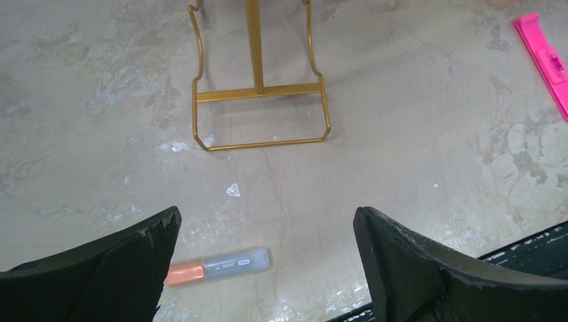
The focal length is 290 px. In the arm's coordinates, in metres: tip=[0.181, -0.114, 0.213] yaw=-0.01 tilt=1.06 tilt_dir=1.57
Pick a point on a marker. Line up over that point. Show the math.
Marker: pixel (247, 261)
Where the gripper would land: (280, 222)
Error right in the picture ≈ -0.037 m
Error up in the picture ≈ -0.044 m
Picture right, in the arm's axes = (cos(yaw), sin(yaw)) = (cos(-0.01), sin(-0.01)) = (1.000, -0.010)
Picture up, in the arm's axes = (-sin(yaw), cos(yaw)) = (0.010, 1.000)
Move = error right · picture right + error up · picture up = -0.037 · (1.000, -0.010) + (-0.044) · (0.010, 1.000) = (-0.037, -0.044) m
Target = tip + move = (0.181, -0.114) + (-0.037, -0.044) = (0.144, -0.158) m
Distance to move = √((-0.037)² + (-0.044)²) = 0.057 m
Lined up before moving (within 0.02 m)? 0.057 ≥ 0.02, so no
